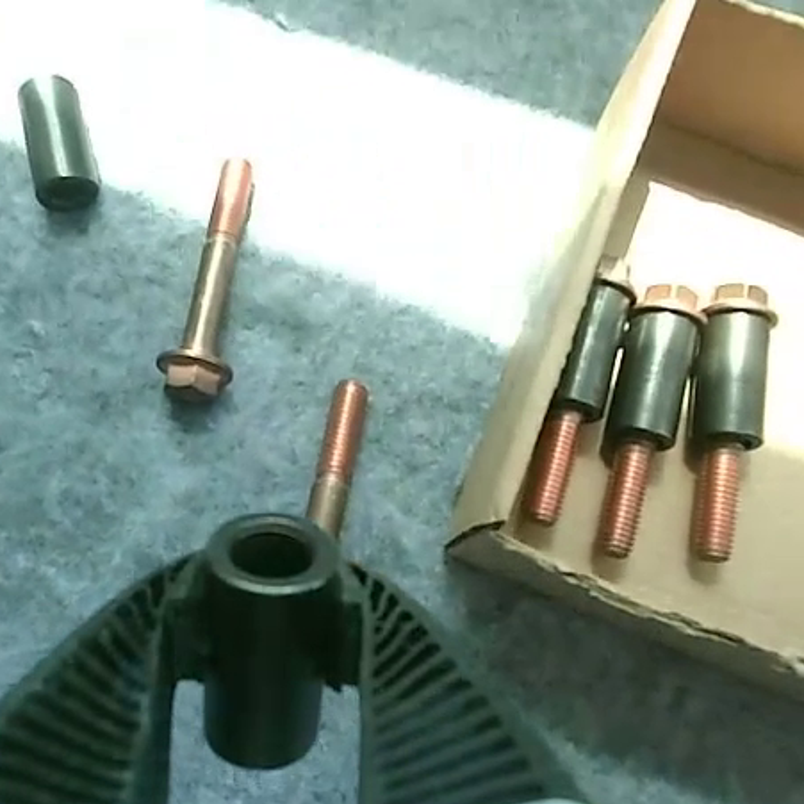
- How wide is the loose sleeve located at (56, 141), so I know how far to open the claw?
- Looks like 1.7 centimeters.
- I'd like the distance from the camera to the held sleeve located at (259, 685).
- About 11.8 centimeters.
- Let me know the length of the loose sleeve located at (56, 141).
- My estimate is 3.8 centimeters.
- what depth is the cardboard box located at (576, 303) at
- Close to 18.0 centimeters.
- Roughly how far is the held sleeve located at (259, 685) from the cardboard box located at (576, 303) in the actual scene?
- It's about 11.2 centimeters.
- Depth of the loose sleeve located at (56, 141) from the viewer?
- Somewhere near 22.4 centimeters.
